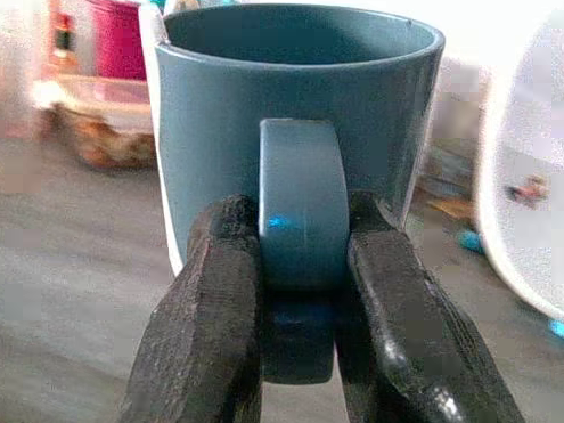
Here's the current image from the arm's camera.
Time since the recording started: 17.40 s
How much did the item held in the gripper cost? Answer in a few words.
Can't tell from the photo.
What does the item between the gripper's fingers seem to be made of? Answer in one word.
Ceramic
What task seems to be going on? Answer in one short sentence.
The gripper is holding a mug by its handle, seemingly to move it.
which one is more distant the mug at (x=295, y=91) or the spot at (x=511, y=269)
the spot at (x=511, y=269)
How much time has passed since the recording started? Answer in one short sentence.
17.40 s have passed since the recording started.
